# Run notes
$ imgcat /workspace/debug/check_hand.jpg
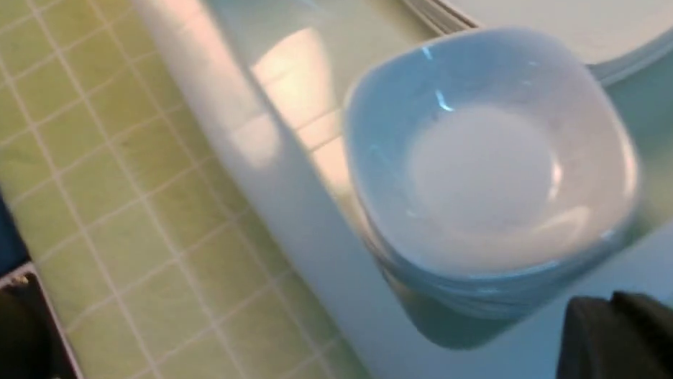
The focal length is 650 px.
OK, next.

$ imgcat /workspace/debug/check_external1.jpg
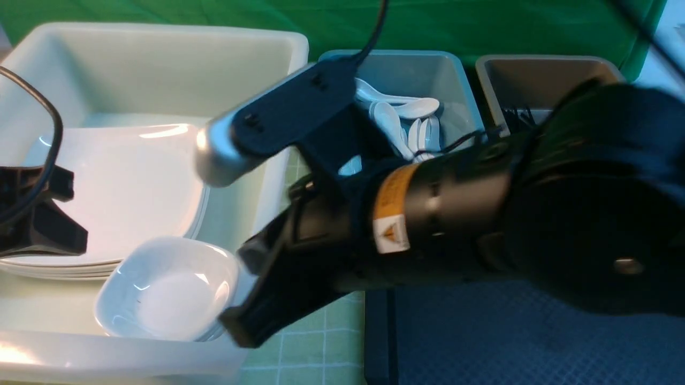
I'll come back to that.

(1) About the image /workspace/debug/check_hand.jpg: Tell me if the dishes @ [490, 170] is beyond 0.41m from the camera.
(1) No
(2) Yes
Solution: 1
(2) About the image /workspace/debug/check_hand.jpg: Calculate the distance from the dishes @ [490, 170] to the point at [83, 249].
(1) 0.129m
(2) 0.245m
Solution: 2
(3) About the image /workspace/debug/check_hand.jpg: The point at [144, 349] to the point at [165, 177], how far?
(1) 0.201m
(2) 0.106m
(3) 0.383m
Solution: 2
